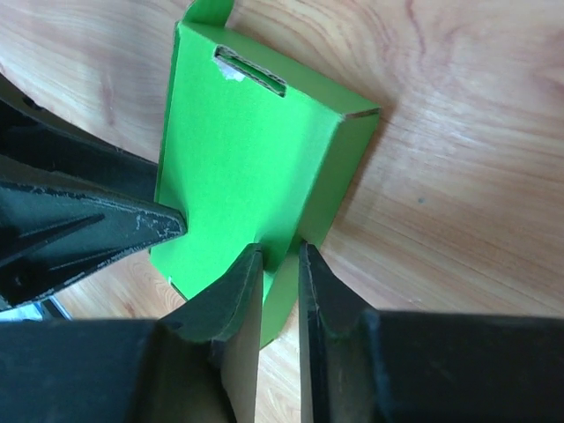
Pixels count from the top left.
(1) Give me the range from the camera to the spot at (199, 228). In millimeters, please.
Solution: 172 millimeters
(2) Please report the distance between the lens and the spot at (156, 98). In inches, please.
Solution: 8.3 inches
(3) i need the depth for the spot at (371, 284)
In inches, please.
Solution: 5.9 inches
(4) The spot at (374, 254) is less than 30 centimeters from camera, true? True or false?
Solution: True
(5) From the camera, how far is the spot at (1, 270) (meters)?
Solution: 0.156 meters
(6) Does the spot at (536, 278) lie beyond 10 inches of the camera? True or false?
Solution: False
